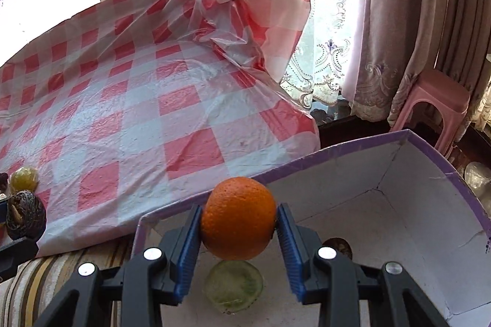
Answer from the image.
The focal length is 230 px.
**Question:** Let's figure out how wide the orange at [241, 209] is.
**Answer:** ~3.5 centimetres

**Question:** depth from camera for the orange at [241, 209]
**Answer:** ~10.0 centimetres

